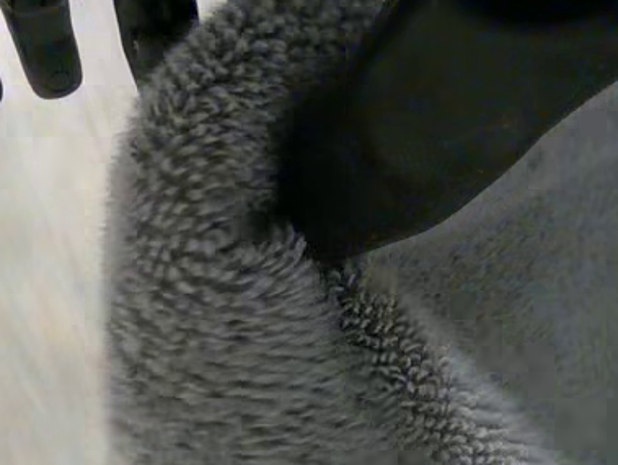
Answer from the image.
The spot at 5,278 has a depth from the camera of 53.7 centimetres.
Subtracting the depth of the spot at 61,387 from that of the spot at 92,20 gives 11.8 centimetres.
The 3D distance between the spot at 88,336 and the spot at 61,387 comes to 5.0 centimetres.
